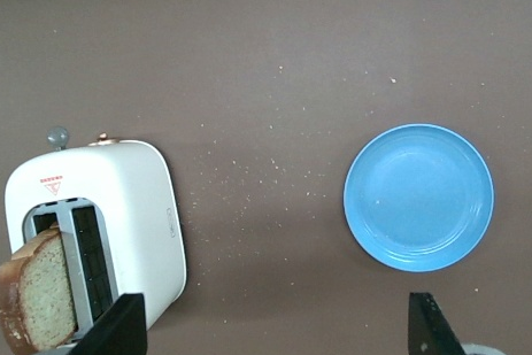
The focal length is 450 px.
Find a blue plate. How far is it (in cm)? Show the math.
Location: (419, 192)
Endpoints: (344, 198), (493, 198)
Span in the image = 493 − 344 = 149 px
Physical span ≈ 19.7 cm
Distance = focal length × physical span / span in the image = 450 × 19.7 / 149 = 59.5 cm
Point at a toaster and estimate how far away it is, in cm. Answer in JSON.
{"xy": [105, 191], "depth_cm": 45.9}
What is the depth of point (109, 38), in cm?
61.6
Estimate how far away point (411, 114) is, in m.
0.611
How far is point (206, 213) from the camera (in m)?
0.619
